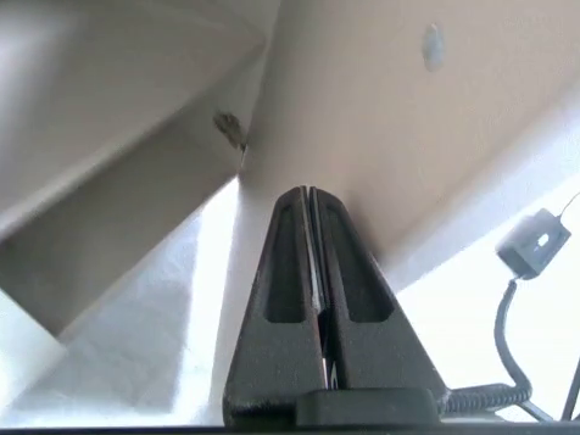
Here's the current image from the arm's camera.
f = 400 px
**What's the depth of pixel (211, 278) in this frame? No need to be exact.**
77 cm, roughly.

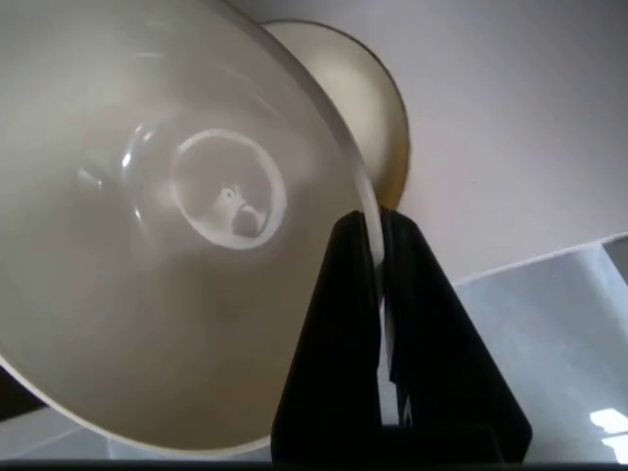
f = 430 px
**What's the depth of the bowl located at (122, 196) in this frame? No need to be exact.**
18 cm, roughly.

